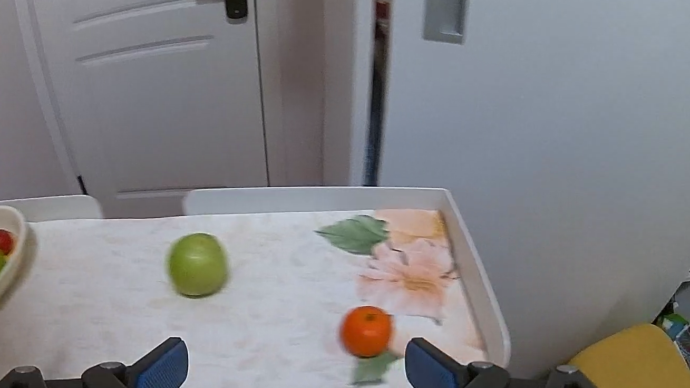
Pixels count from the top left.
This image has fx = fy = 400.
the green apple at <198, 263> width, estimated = 0.05 m
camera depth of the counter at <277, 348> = 0.29 m
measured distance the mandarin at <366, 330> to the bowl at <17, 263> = 0.35 m
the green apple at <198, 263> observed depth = 0.31 m
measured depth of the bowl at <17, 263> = 0.34 m
